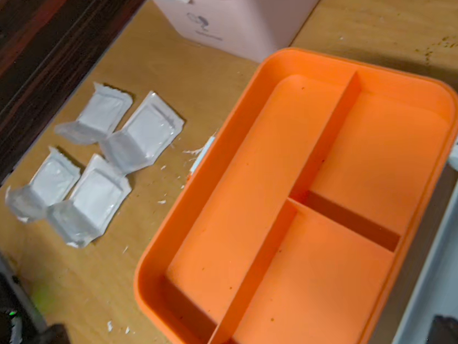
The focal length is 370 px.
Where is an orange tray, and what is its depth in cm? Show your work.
Location: (272, 260)
Opposite edges: (184, 189), (395, 279)
Size in pixels = sqrt((395 - 184)^2 + (279 - 189)^2) = 229 px
Actual size ≈ 15.9 cm
Distance from the camera = focal length * actual size / size in pixels = 370 * 15.9 / 229 = 25.7 cm
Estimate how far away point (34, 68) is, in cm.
68.4
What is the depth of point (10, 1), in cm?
62.3
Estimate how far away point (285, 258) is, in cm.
25.1
